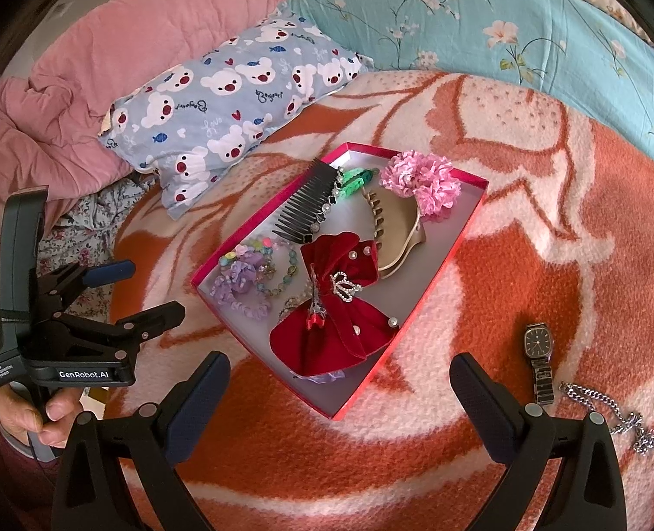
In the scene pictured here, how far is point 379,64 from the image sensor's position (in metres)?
0.486

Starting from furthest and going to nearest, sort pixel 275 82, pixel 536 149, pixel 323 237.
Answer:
pixel 275 82 → pixel 536 149 → pixel 323 237

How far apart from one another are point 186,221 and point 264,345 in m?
0.294

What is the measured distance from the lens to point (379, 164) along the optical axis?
336 millimetres

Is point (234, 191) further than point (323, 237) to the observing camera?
Yes

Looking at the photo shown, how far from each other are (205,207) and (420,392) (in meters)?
0.408

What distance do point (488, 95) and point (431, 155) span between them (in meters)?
0.240

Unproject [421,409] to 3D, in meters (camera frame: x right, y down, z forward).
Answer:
(0.070, 0.108, 0.170)

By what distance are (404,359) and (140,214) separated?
23.08 inches

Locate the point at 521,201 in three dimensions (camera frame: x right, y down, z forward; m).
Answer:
(0.238, -0.082, 0.257)

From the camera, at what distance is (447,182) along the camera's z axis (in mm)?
253

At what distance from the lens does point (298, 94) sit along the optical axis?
1.526 feet

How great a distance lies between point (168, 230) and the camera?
40.4 cm

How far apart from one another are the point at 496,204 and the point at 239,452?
1.210 ft

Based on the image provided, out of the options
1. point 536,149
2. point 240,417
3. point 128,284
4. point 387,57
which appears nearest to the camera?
point 240,417

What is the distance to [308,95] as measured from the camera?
19.16 inches

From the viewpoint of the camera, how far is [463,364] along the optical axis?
0.275 feet

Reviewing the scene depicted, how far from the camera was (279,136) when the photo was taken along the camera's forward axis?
485 millimetres

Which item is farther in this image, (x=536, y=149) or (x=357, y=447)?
(x=536, y=149)

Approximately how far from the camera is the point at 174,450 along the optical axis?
5.6cm

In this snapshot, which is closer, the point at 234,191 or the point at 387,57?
the point at 234,191

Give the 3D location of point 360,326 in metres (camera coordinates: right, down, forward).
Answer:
(0.023, 0.042, 0.178)

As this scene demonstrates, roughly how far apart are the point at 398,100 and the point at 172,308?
493 millimetres
